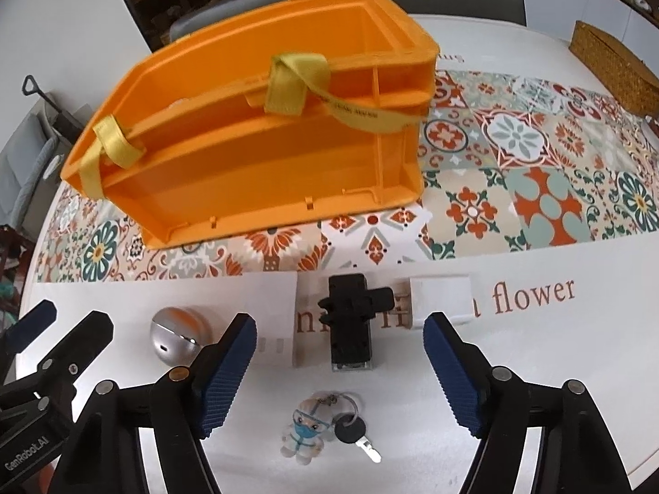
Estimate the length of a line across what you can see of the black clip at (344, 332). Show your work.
Actual span ≈ 6.5 cm
Edges: (331, 364), (366, 280)
Span in pixels = sqrt((366 - 331)^2 + (364 - 280)^2) = 91 px
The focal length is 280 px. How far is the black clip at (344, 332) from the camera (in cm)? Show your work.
Depth = focal length * actual span / span in pixels = 280 * 6.5 / 91 = 20.0 cm
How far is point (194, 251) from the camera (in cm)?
25.8
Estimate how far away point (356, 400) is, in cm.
18.2
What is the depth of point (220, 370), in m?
0.08
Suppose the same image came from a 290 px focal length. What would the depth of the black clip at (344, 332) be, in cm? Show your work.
Depth = focal length * actual span / span in pixels = 290 * 6.5 / 91 = 20.7 cm
